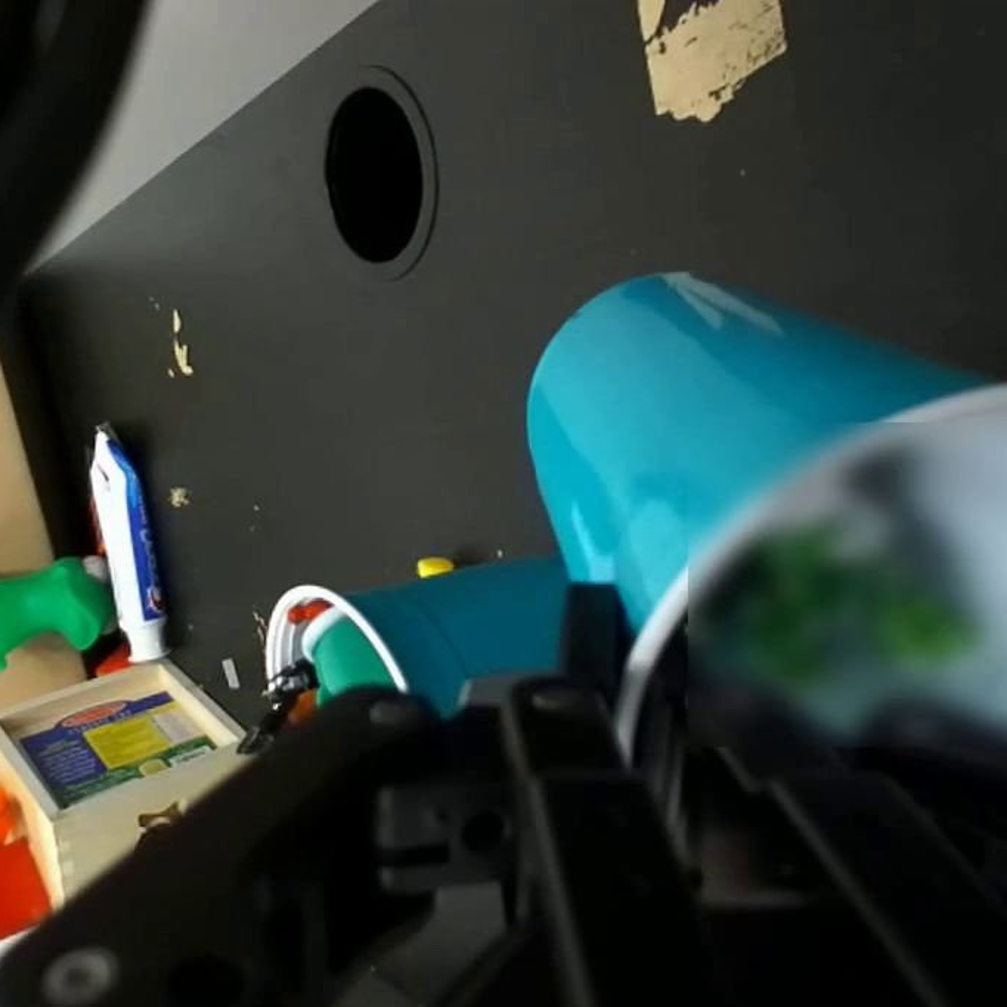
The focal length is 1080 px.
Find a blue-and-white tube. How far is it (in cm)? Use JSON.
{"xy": [129, 538], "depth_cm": 76.7}
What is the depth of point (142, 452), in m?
0.746
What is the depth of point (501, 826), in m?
0.124
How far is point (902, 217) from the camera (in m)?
0.290
